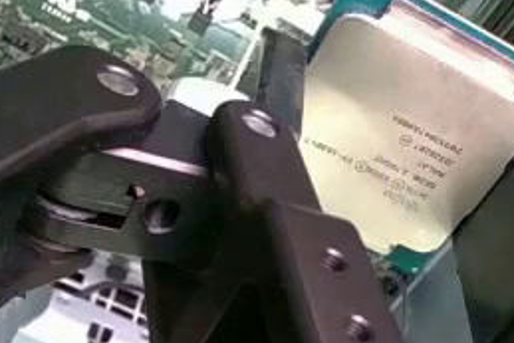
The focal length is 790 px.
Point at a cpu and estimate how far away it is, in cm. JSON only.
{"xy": [439, 100], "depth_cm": 14.1}
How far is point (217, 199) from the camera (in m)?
0.105
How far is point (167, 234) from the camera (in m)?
0.106
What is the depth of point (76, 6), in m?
0.289
